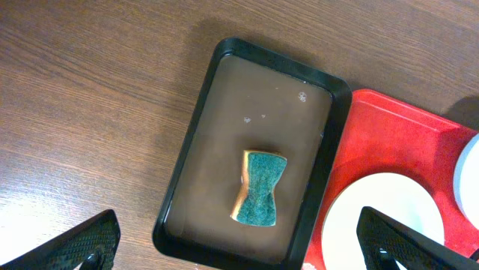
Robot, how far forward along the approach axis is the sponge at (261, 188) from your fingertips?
Approx. 17.1 centimetres.
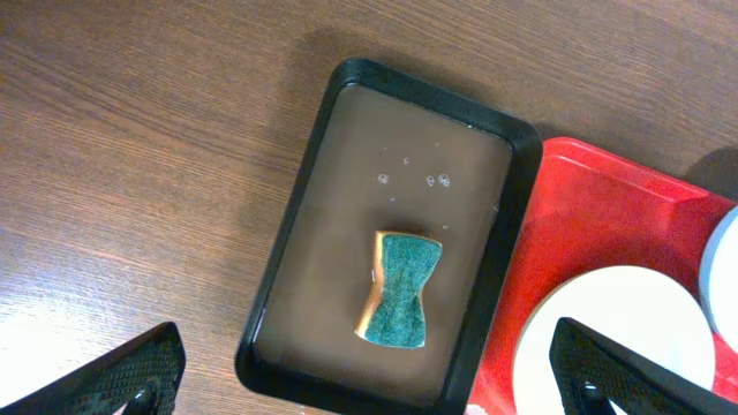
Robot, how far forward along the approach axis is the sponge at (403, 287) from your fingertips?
Approx. 17.3 centimetres.
